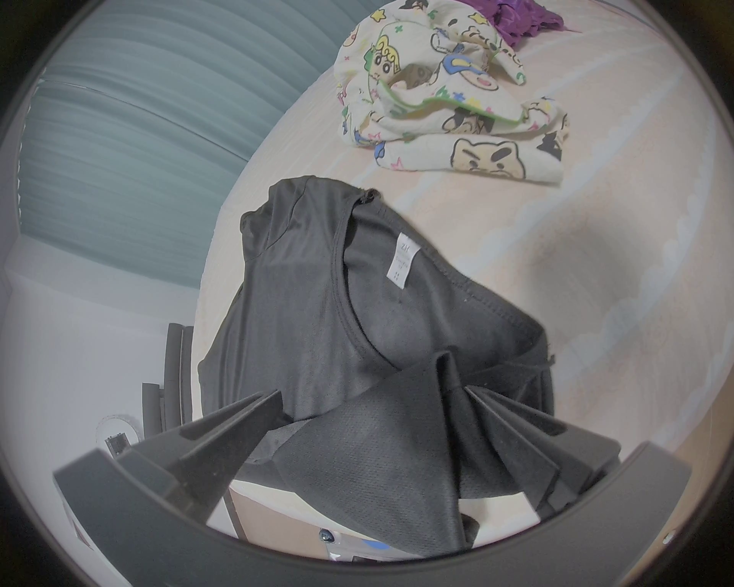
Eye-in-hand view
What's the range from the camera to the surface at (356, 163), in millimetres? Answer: 209 millimeters
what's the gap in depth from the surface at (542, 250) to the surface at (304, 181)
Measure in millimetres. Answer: 161 millimeters
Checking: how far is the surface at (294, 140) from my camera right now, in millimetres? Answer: 422 millimeters
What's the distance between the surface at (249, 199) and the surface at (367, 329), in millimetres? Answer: 616 millimeters
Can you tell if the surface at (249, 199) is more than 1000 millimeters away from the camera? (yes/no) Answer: no
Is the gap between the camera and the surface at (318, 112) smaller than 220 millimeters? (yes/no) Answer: no
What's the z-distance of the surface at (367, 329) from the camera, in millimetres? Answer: 142 millimeters
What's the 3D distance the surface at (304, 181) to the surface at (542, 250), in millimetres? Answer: 279 millimeters
